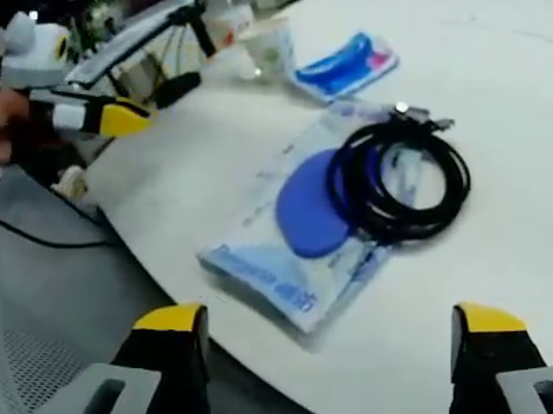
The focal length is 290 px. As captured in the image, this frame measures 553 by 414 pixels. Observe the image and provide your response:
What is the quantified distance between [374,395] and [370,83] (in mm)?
319

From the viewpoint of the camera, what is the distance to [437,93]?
26.7 cm

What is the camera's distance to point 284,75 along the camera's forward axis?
389mm

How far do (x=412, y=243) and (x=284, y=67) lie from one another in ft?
1.002

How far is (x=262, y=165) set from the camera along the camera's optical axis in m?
0.293

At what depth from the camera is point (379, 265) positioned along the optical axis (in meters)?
0.184

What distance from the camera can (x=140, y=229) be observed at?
1.002 feet

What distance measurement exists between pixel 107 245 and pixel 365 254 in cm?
29.3

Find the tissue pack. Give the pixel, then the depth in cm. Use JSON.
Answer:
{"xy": [345, 68], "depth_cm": 33.1}

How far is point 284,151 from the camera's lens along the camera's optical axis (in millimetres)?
271

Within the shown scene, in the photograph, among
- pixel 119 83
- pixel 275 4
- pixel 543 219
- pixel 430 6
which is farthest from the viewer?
pixel 275 4

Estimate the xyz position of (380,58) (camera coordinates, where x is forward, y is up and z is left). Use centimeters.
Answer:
(33.6, 19.7, -13.4)

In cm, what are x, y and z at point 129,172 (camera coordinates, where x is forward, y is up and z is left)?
(39.5, 4.6, 21.9)

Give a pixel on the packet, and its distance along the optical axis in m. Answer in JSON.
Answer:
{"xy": [306, 227], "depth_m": 0.215}

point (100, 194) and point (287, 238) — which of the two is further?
point (100, 194)

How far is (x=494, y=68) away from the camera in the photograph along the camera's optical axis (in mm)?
258

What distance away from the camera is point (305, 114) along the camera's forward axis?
0.321 meters

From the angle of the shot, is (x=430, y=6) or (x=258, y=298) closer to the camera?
(x=258, y=298)

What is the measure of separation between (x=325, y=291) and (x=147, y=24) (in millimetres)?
576
